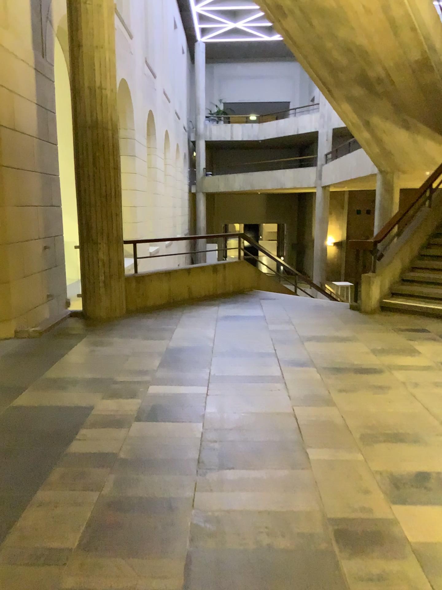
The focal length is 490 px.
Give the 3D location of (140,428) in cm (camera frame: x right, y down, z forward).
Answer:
(-49, 86, 301)

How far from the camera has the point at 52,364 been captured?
4242 millimetres

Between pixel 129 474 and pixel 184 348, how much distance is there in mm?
2274

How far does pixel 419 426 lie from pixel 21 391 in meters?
2.76

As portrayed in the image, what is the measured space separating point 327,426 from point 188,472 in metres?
0.98

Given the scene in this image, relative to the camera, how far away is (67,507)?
223 cm

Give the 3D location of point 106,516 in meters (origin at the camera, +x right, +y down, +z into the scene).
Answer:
(-0.51, 1.01, 2.17)

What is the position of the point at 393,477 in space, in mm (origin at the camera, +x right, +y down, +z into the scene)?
(880, 955, 2484)

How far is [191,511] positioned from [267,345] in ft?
8.74

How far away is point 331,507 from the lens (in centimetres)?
223

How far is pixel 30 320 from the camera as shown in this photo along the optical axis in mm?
4973

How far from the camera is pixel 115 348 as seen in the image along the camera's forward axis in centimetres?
474

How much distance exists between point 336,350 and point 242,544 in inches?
111

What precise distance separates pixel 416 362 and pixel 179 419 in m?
2.30

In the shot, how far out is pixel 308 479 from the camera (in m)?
2.46

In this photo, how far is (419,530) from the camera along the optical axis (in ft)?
6.84

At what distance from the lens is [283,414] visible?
127 inches

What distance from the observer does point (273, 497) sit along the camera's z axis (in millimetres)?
2312
